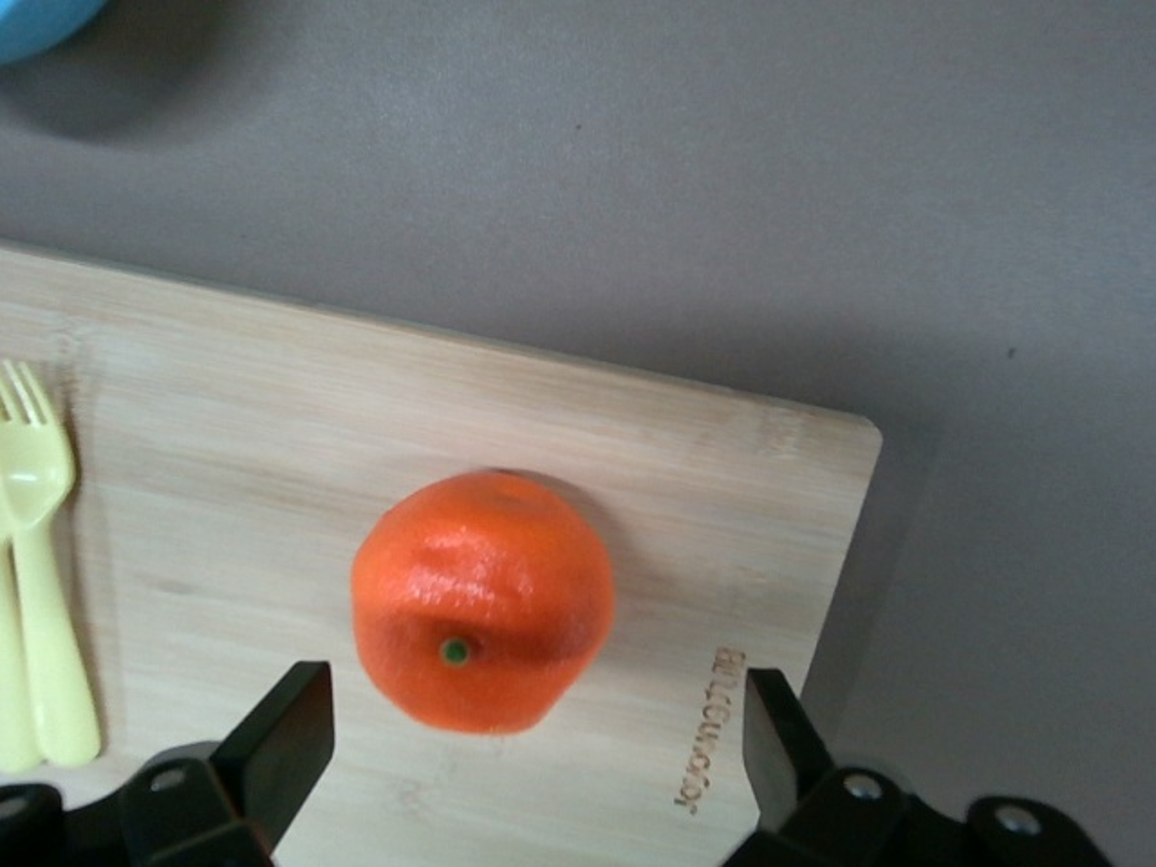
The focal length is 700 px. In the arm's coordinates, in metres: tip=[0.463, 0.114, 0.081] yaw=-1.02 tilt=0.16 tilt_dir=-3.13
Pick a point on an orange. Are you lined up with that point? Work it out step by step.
Orange: at (483, 602)
Where the gripper would land: (551, 657)
Error right in the image ≈ -0.016 m
Error up in the image ≈ 0.017 m
Image right, in the arm's axes = (cos(yaw), sin(yaw)) = (cos(-1.02), sin(-1.02)) = (0.523, -0.852)
Image up, in the arm's axes = (-sin(yaw), cos(yaw)) = (0.852, 0.523)
Move = error right × image right + error up × image up = -0.016 × (0.523, -0.852) + 0.017 × (0.852, 0.523) = (0.006, 0.023) m
Goal = tip + move = (0.463, 0.114) + (0.006, 0.023) = (0.469, 0.137) m
Length of the move = √(0.006² + 0.023²) = 0.024 m
Lined up (within 0.02 m)? 0.024 ≥ 0.02, so no
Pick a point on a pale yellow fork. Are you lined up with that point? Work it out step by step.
Pale yellow fork: at (40, 562)
Where the gripper would land: (551, 657)
Error right in the image ≈ -0.185 m
Error up in the image ≈ 0.007 m
Image right, in the arm's axes = (cos(yaw), sin(yaw)) = (cos(-1.02), sin(-1.02)) = (0.523, -0.852)
Image up, in the arm's axes = (-sin(yaw), cos(yaw)) = (0.852, 0.523)
Move = error right × image right + error up × image up = -0.185 × (0.523, -0.852) + 0.007 × (0.852, 0.523) = (-0.091, 0.161) m
Goal = tip + move = (0.463, 0.114) + (-0.091, 0.161) = (0.372, 0.275) m
Length of the move = √((-0.091)² + 0.161²) = 0.185 m
Lined up (within 0.02 m)? 0.185 ≥ 0.02, so no
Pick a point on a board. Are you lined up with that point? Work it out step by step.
Board: at (237, 470)
Where the gripper would land: (551, 657)
Error right in the image ≈ -0.110 m
Error up in the image ≈ 0.038 m
Image right, in the arm's axes = (cos(yaw), sin(yaw)) = (cos(-1.02), sin(-1.02)) = (0.523, -0.852)
Image up, in the arm's axes = (-sin(yaw), cos(yaw)) = (0.852, 0.523)
Move = error right × image right + error up × image up = -0.110 × (0.523, -0.852) + 0.038 × (0.852, 0.523) = (-0.025, 0.114) m
Goal = tip + move = (0.463, 0.114) + (-0.025, 0.114) = (0.438, 0.228) m
Length of the move = √((-0.025)² + 0.114²) = 0.117 m
Lined up (within 0.02 m)? 0.117 ≥ 0.02, so no
